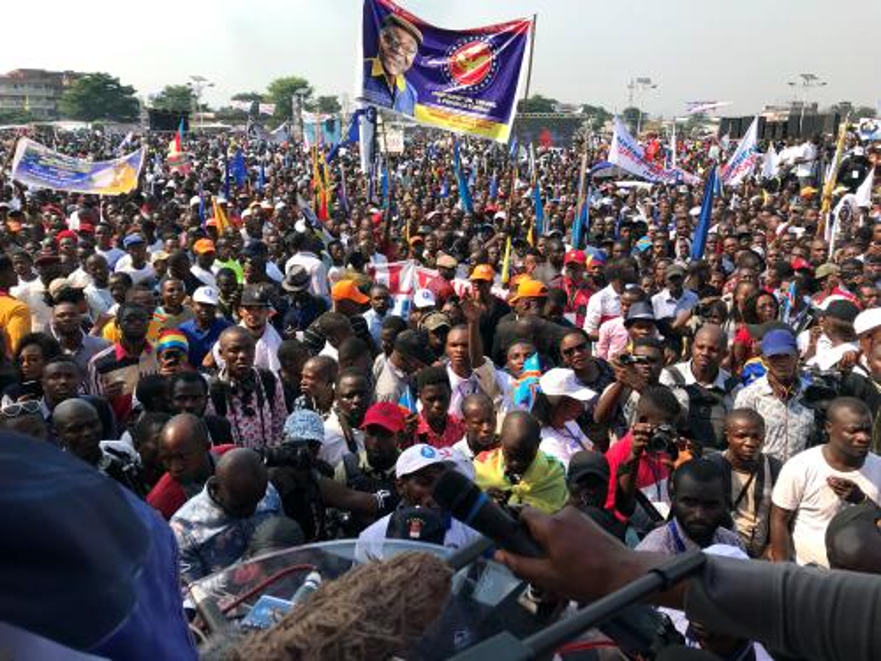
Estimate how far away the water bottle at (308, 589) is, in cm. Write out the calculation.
Opposite edges: (319, 573), (293, 605)
Actual size ≈ 8.2 cm
Size in pixels = sqrt((319 - 293)^2 + (605 - 573)^2) = 41 px
Focal length ≈ 760 px
Depth = focal length * actual size / size in pixels = 760 * 8.2 / 41 = 152.0 cm
